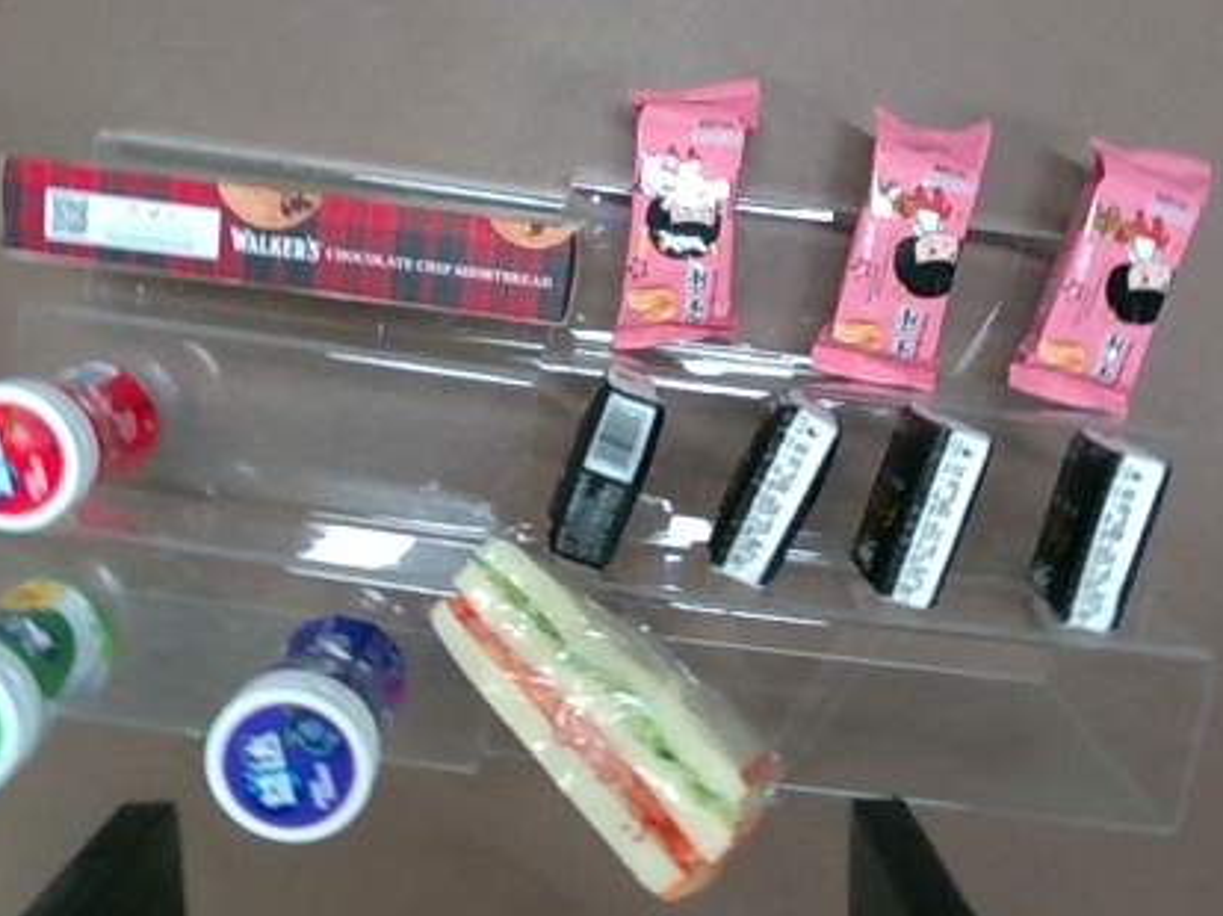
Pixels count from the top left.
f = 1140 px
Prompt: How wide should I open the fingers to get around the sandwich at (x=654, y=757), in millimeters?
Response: 57 mm.

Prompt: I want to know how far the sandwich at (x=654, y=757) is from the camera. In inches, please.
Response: 14.5 in.

